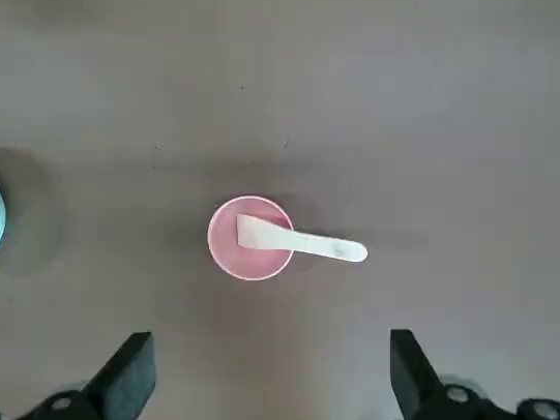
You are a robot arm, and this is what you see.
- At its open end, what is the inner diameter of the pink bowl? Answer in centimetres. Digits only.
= 10.6
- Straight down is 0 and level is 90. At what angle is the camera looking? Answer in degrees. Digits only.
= 15
